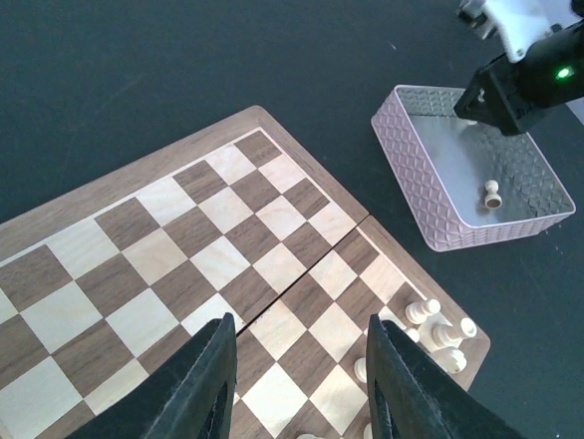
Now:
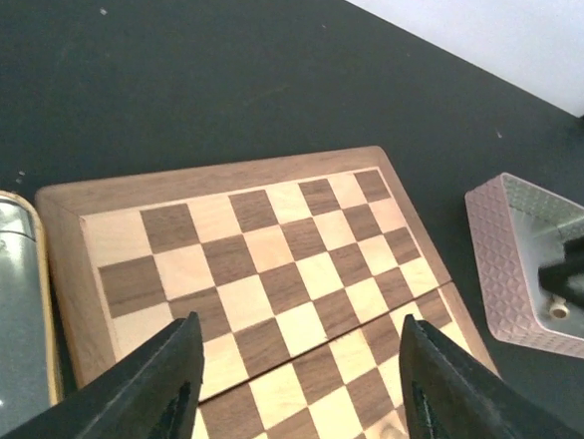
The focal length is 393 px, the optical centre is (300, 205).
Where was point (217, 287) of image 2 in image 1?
[106, 318]
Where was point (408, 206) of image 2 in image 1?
[303, 155]
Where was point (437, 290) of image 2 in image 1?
[355, 230]
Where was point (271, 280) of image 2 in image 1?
[166, 288]
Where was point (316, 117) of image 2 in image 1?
[183, 97]
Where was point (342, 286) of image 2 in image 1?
[249, 264]
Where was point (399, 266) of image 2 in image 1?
[308, 221]
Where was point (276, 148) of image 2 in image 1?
[146, 146]
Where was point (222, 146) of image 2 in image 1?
[82, 166]
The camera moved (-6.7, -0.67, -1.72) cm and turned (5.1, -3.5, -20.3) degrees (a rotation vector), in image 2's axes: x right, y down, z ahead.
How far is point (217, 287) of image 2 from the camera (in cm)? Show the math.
Match in image 1: (106, 318)
Lens distortion: small
With the camera's turn undone = (106, 318) rotated by (-5.1, 3.5, 20.3) degrees = (98, 282)
Shift in x = 98 - 217 = -119 px
Pixels from centre = 98 - 300 = -202 px
Depth = (focal length * move right - pixels from centre * move ahead) / shift = (393 * (-6.7) - (-202) * (-1.72)) / (-119) = (-2633.1 - 347.44) / (-119) = -2980.54 / (-119) = 25.0 cm
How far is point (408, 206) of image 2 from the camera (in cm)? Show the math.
Match in image 1: (303, 155)
Lens distortion: small
With the camera's turn undone = (303, 155) rotated by (-5.1, 3.5, 20.3) degrees = (337, 198)
Shift in x = 337 - 408 = -71 px
Pixels from centre = 337 - 300 = 37 px
Depth = (focal length * move right - pixels from centre * move ahead) / shift = (393 * (-6.7) - 37 * (-1.72)) / (-71) = (-2633.1 - (-63.64)) / (-71) = -2569.46 / (-71) = 36.2 cm
